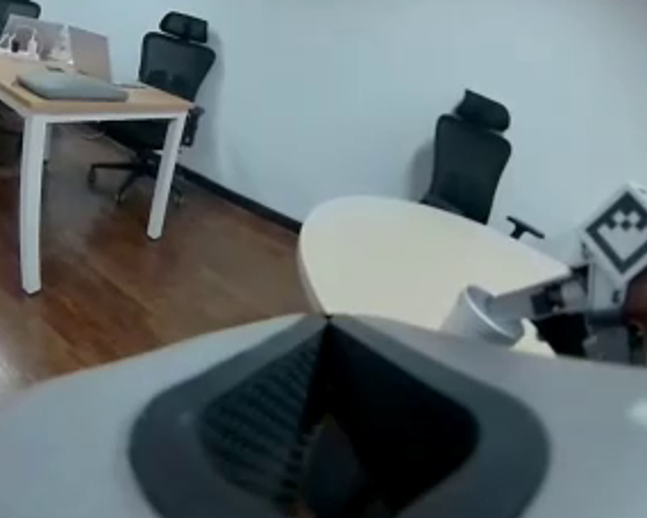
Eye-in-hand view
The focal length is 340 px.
1. what depth is the table at pixel (400, 246) at
Give it in feet.
2.5 feet.
2. Check whether the distance from the camera to point (180, 130) exceeds 2 feet.
Yes.
3. Please verify whether the lens is less than 1 foot from point (19, 35).
No.
4. How far back from the lens is point (586, 210) in feet?
5.5 feet.
5. Of point (584, 39) and point (561, 244), which one is farther from the camera?
Point (561, 244).
